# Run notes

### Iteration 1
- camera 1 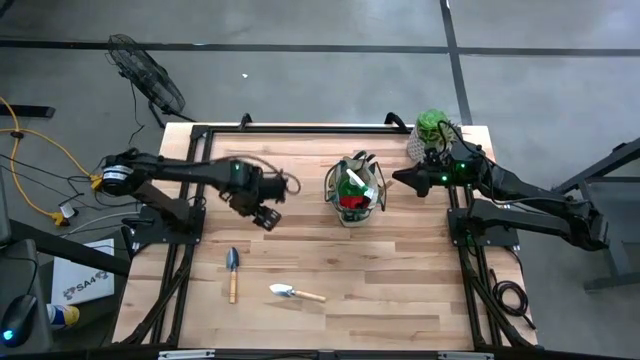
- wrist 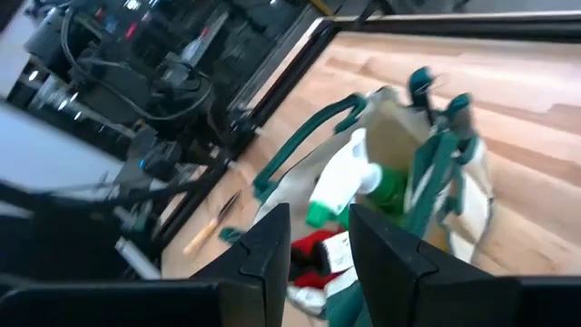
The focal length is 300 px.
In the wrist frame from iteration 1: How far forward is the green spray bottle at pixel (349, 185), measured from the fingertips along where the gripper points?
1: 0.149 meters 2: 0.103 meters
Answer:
2

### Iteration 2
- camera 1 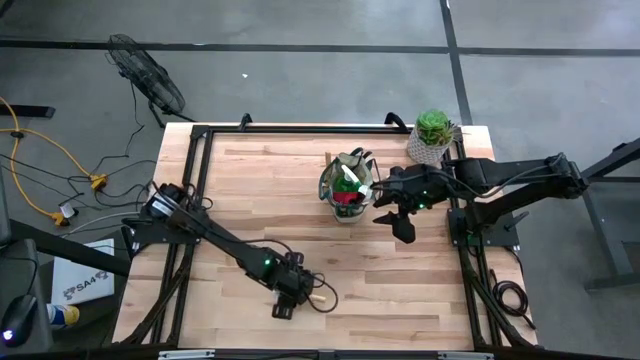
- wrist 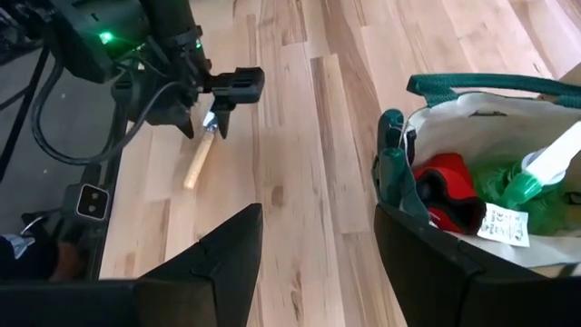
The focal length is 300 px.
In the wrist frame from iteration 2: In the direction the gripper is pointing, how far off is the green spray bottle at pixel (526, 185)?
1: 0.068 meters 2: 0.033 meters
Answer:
1
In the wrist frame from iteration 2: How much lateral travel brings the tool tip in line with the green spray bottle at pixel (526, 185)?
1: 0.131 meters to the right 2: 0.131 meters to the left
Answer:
1
